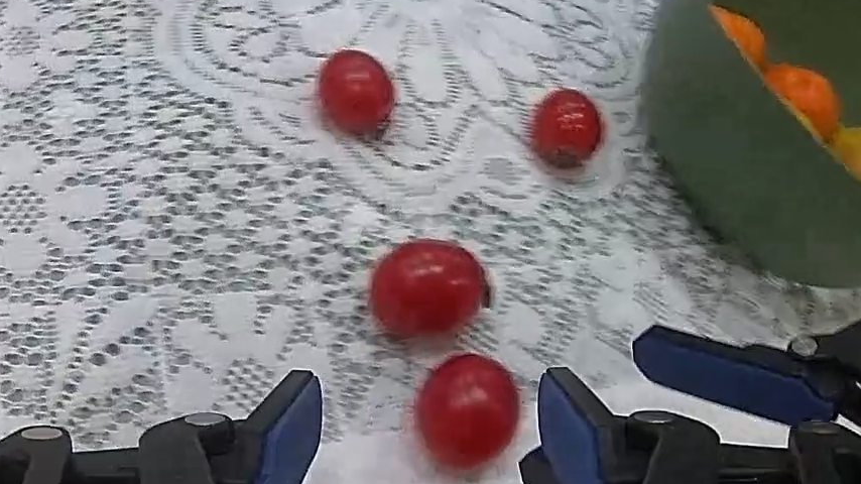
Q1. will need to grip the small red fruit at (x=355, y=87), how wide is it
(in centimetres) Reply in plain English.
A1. About 2.7 cm.

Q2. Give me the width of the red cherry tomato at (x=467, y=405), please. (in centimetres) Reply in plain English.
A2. Best guess: 2.9 cm.

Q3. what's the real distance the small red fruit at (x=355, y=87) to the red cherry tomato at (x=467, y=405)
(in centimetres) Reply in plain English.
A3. About 11.7 cm, straight-line.

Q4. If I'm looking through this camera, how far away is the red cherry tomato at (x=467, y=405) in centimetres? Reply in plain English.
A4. About 19.7 cm from the camera.

